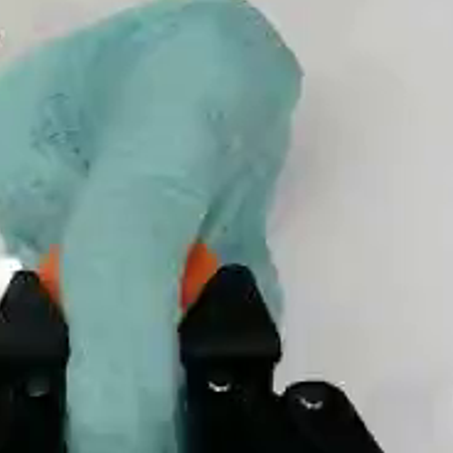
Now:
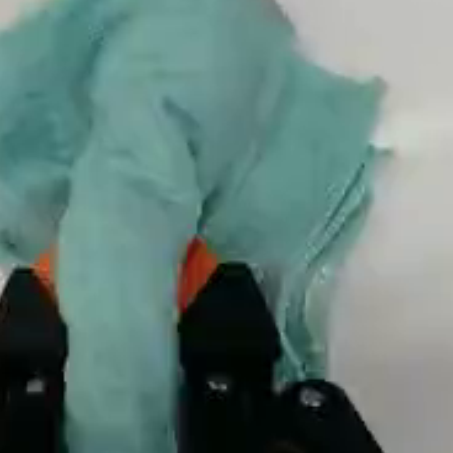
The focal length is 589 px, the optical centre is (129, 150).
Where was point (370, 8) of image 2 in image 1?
out of view
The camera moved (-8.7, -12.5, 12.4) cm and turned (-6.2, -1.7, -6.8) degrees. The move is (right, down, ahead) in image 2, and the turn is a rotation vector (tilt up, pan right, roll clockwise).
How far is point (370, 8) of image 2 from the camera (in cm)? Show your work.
In image 1: out of view, so can't triangulate
Depth ≈ 22.5 cm
